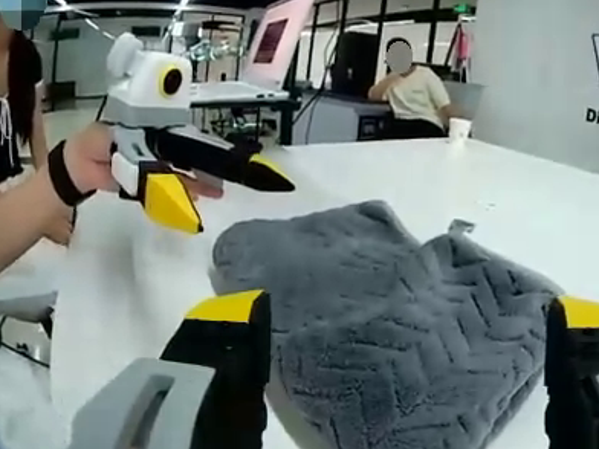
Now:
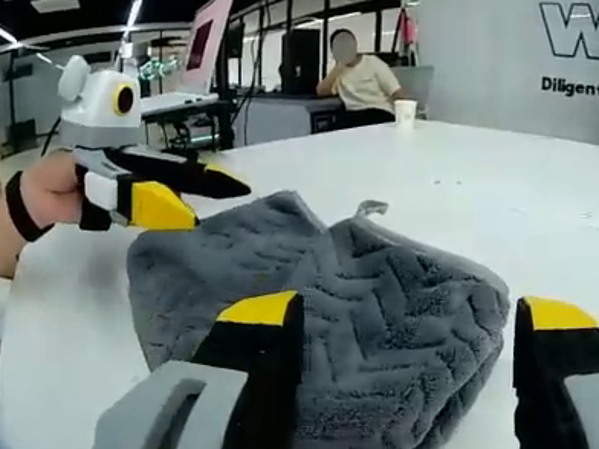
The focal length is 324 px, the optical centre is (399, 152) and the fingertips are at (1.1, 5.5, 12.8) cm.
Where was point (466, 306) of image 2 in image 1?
[540, 312]
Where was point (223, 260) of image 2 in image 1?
[323, 257]
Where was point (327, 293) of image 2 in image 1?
[436, 295]
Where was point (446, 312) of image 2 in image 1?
[527, 316]
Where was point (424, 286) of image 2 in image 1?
[512, 294]
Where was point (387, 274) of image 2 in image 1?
[482, 283]
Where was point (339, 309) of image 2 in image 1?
[445, 308]
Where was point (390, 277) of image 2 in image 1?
[485, 285]
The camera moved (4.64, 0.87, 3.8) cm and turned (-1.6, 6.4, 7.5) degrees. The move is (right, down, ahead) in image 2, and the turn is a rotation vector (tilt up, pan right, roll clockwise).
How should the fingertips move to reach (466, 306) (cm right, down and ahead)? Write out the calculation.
Same point in image 1: (540, 312)
Lens distortion: too large to triangulate
Depth by eye ≈ 13.8 cm
Right of the camera ≈ 3.1 cm
Down from the camera ≈ 7.2 cm
From the fingertips = (right, down, depth) - fingertips = (3.1, 7.2, 13.8) - (1.1, 5.5, 12.8) = (2.0, 1.7, 1.0) cm
Between the fingers? maybe
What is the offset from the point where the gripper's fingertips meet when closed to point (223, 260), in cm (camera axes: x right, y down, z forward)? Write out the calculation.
Same point in image 1: (323, 257)
Lens distortion: too large to triangulate
Depth by eye ≈ 18.1 cm
Right of the camera ≈ -11.5 cm
Down from the camera ≈ 7.1 cm
From the fingertips = (right, down, depth) - fingertips = (-11.5, 7.1, 18.1) - (1.1, 5.5, 12.8) = (-12.6, 1.6, 5.3) cm
Between the fingers? no
